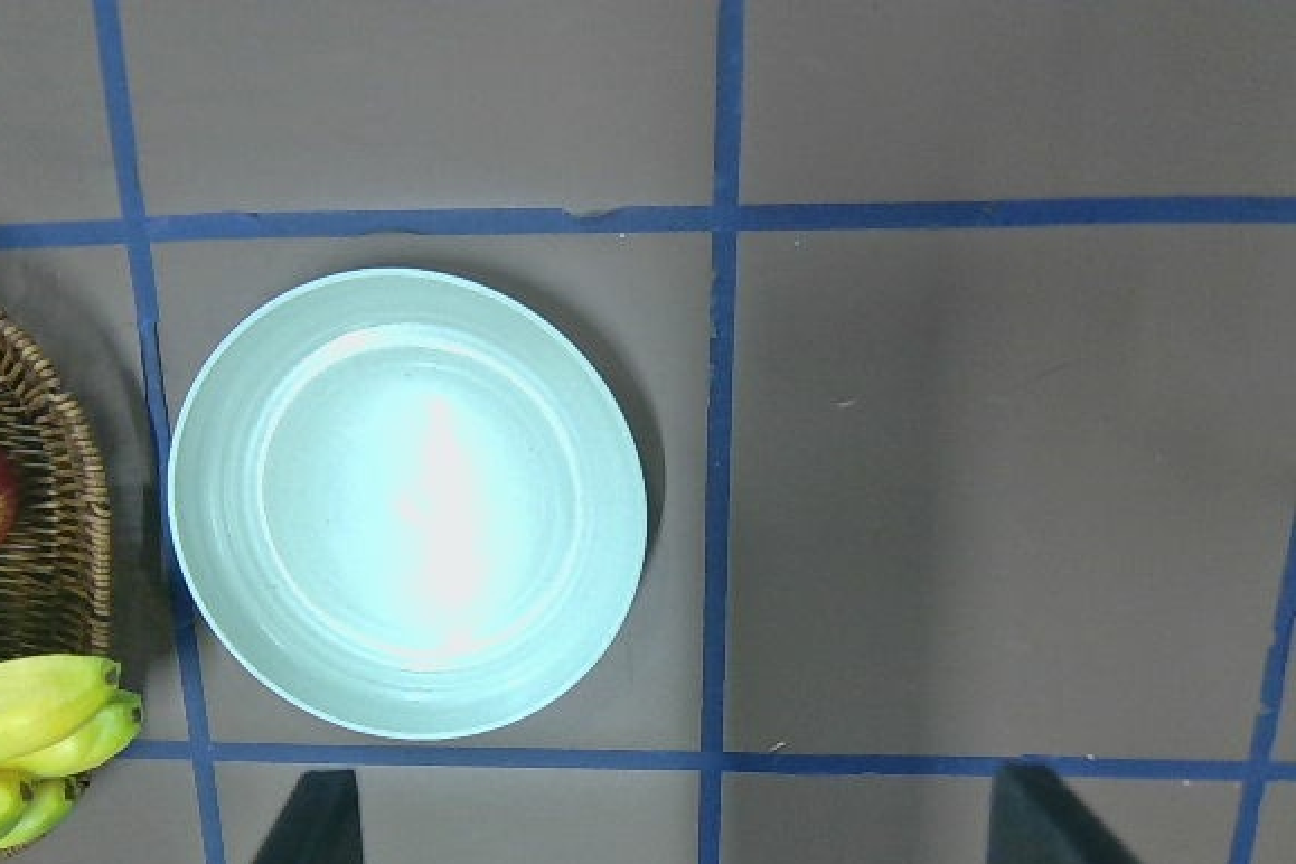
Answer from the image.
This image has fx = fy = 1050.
Before I pick it up, is the plate wider than 9.7 centimeters? Answer: yes
Estimate the camera's range to the plate. (in cm) Round it. Answer: 44
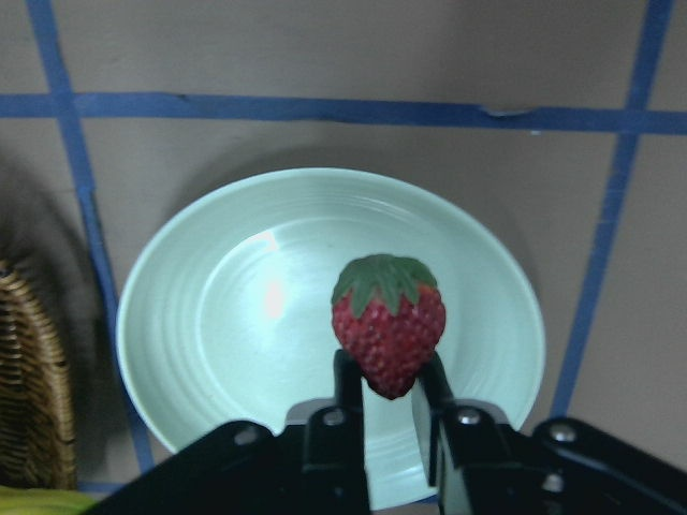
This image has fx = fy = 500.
Before I pick it up, is the strawberry wider than 7 centimeters? Answer: no
Estimate the camera's range to the plate. (in cm) Round it. Answer: 25
